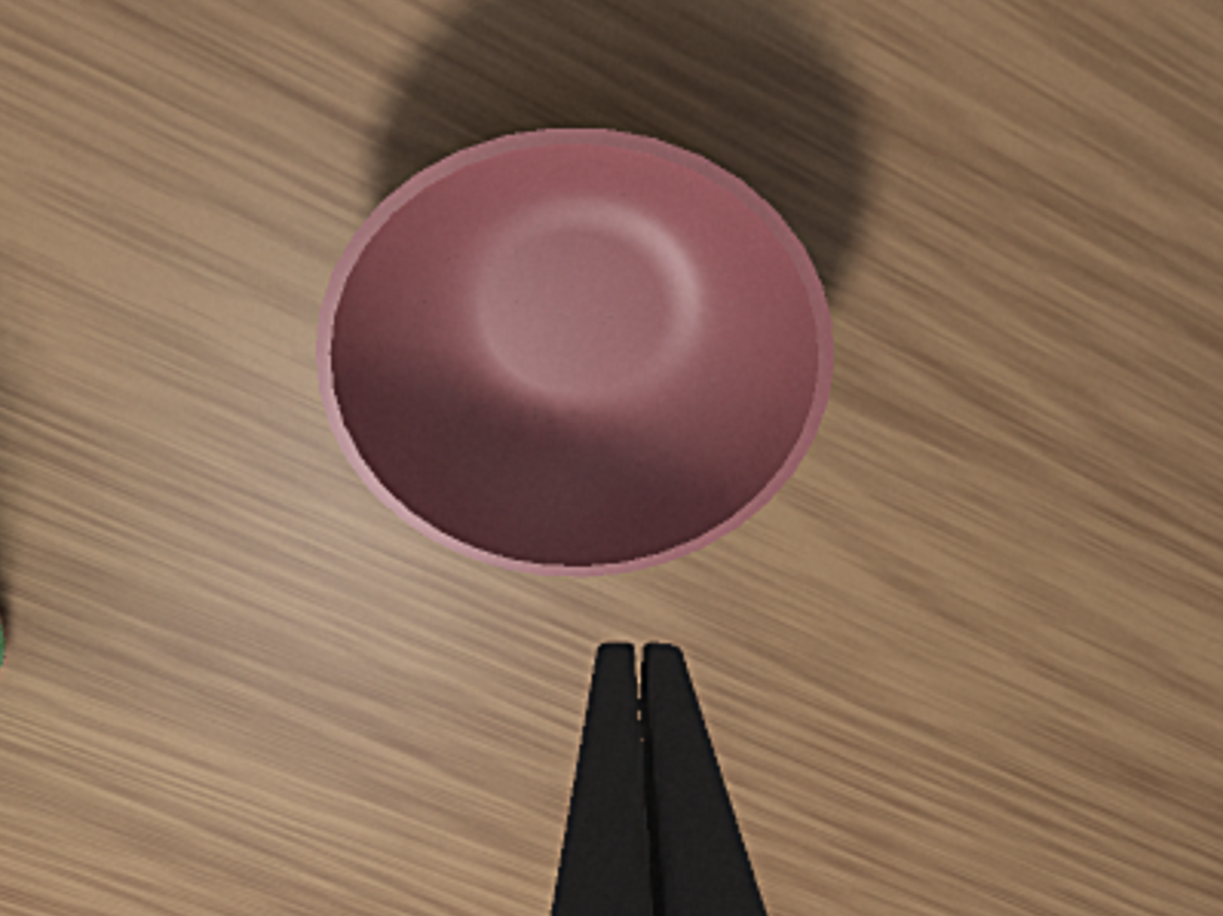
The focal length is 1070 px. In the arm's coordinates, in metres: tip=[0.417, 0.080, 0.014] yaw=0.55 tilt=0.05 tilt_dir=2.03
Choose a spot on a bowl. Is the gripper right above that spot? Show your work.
Bowl: pixel (574, 353)
Going straight down, the gripper lands at: (609, 291)
Offset right in the picture ≈ -0.008 m
Offset up in the picture ≈ -0.016 m
Picture right, in the arm's axes = (cos(yaw), sin(yaw)) = (cos(0.55), sin(0.55)) = (0.853, 0.523)
Picture up, in the arm's axes = (-sin(yaw), cos(yaw)) = (-0.523, 0.853)
Move = offset right * picture right + offset up * picture up = -0.008 * (0.853, 0.523) + (-0.016) * (-0.523, 0.853) = (0.002, -0.018) m
New position = tip + move = (0.417, 0.080) + (0.002, -0.018) = (0.419, 0.062) m
Length of the move = sqrt(0.002^2 + (-0.018)^2) = 0.018 m
Lined up (within 0.02 m)? 0.018 < 0.02, so yes
